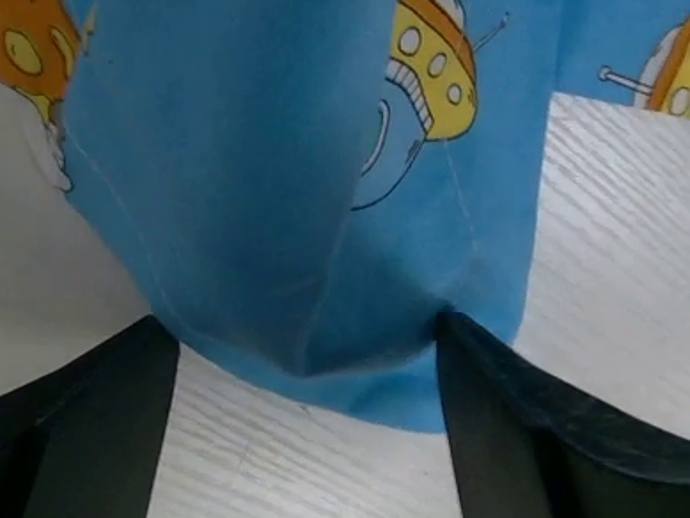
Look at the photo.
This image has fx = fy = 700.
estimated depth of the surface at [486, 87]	13.6 centimeters
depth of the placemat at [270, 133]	11.3 centimeters
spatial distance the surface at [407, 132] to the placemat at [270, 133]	3.3 centimeters
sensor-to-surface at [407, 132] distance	13.5 centimeters
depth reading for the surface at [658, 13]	14.1 centimeters
